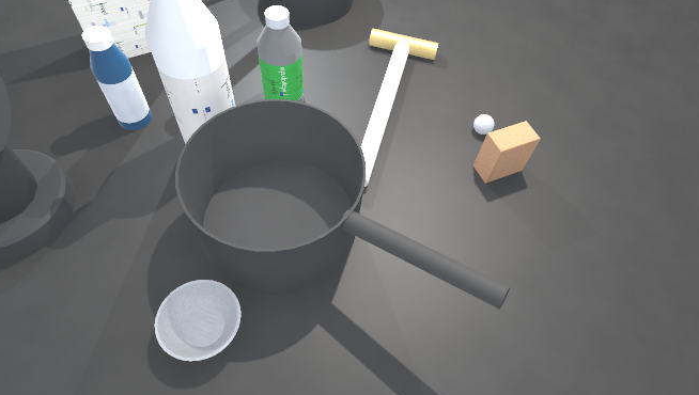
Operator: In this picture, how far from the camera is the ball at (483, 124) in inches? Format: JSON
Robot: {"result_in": 27}
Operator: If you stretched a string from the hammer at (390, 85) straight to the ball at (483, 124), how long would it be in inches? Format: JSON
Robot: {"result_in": 6}
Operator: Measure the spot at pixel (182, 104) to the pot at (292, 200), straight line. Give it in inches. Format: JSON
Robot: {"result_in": 7}
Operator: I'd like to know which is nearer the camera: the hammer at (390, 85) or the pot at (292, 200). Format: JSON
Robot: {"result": "pot"}
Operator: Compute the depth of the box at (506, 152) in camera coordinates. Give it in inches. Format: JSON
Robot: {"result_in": 24}
